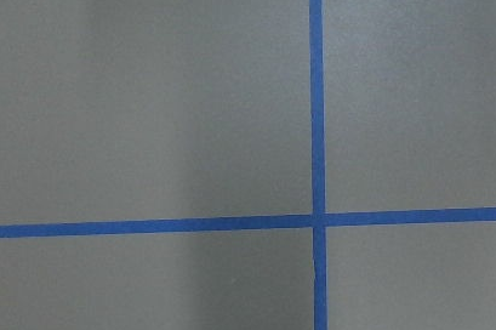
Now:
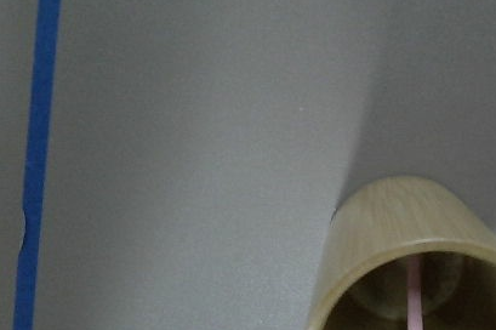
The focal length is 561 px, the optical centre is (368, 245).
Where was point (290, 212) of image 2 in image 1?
out of view
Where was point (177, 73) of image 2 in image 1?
out of view
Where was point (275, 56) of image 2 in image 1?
[461, 325]
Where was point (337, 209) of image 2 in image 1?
out of view
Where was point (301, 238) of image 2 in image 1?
out of view
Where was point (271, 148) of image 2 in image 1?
out of view
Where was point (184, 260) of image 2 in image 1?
out of view
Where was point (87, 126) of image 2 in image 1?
out of view
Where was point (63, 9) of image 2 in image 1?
out of view
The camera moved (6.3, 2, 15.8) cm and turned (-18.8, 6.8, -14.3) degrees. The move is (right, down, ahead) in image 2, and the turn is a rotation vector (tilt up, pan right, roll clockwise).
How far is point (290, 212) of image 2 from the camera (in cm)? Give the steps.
Match in image 1: out of view, so can't triangulate
Depth ~ 28.1 cm
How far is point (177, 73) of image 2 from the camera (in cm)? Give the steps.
Match in image 1: out of view, so can't triangulate
Depth ~ 26.4 cm
